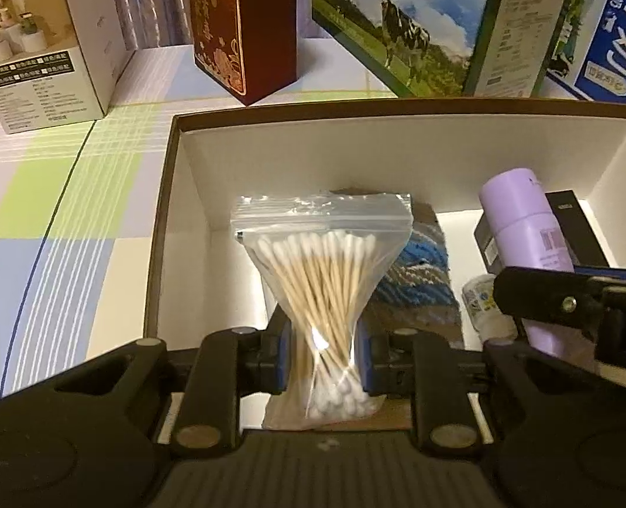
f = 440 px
1. Which has more distance from the camera: pixel column 191, row 151 or pixel column 461, row 60? Use a full sentence.
Of pixel column 461, row 60 and pixel column 191, row 151, the camera is farther from pixel column 461, row 60.
2. Which has more distance from the camera: pixel column 230, row 374 or pixel column 207, row 160? Use a full sentence.
Of pixel column 207, row 160 and pixel column 230, row 374, the camera is farther from pixel column 207, row 160.
3. Which has more distance from the camera: pixel column 6, row 184 or pixel column 333, row 396? Use a full sentence.
Of pixel column 333, row 396 and pixel column 6, row 184, the camera is farther from pixel column 6, row 184.
4. What distance separates pixel column 326, row 392 from the camera? Use a full sentence.
Relative to the camera, pixel column 326, row 392 sits at a depth of 134 mm.
5. Next, the distance between pixel column 326, row 392 and pixel column 207, row 160. Use a full sentence.
The distance separating pixel column 326, row 392 and pixel column 207, row 160 is roughly 178 mm.
